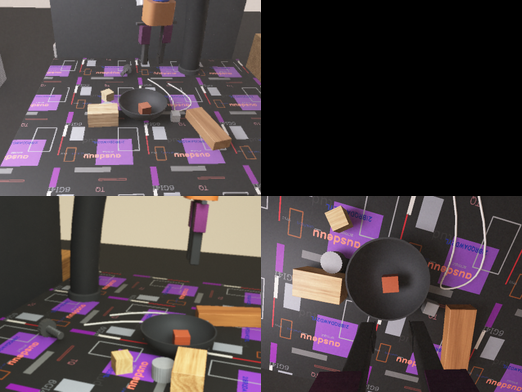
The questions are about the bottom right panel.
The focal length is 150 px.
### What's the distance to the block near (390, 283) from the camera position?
28.1 cm

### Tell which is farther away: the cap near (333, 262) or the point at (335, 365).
The point at (335, 365)

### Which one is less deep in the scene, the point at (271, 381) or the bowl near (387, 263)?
The bowl near (387, 263)

